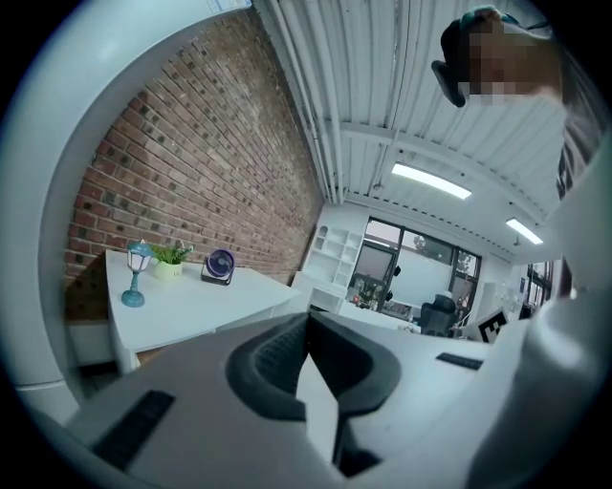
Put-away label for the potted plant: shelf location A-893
### what is distance of the desk at column 191, row 301 to the camera
Give it in feet. Format: JSON
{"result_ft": 1.4}

### how far away is pixel column 311, row 304 from the camera in this shot
Give it in feet. Format: JSON
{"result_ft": 10.0}

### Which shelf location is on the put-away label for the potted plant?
A-893

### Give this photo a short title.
Gripper view of a brick-walled office

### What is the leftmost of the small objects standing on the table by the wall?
A blue lantern-style lamp

### Which has the larger distance to the camera, pixel column 303, row 260 or pixel column 327, row 377? Format: JSON
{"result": "pixel column 303, row 260"}

### Give the depth of pixel column 421, row 252 relative to the camera. Give it in feet. Format: JSON
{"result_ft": 10.0}

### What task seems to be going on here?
Unclear; no object is being handled

